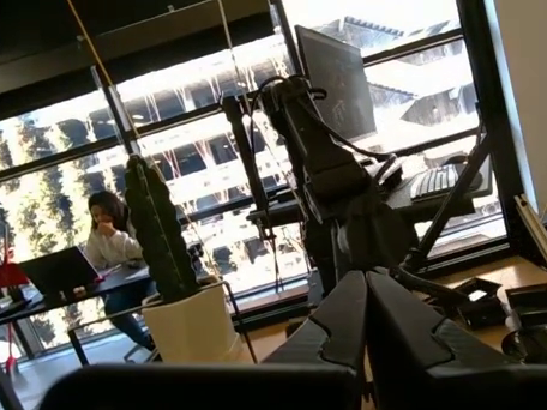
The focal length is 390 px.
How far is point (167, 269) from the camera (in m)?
0.624
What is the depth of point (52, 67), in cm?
289.3
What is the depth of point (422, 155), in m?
3.387
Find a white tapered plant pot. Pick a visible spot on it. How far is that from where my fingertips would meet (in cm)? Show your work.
Where the fingertips would meet: at (367, 287), depth ~ 11.0 cm
White tapered plant pot: at (190, 324), depth ~ 60.8 cm
Ahead = object depth - fingertip depth = 60.8 - 11.0 = 49.8 cm
Right of the fingertips ~ -23.1 cm
Down from the fingertips ~ 14.5 cm
Straight-line distance = sqrt(ahead**2 + right**2 + down**2) = sqrt(49.8**2 + (-23.1)**2 + 14.5**2) = 56.8 cm
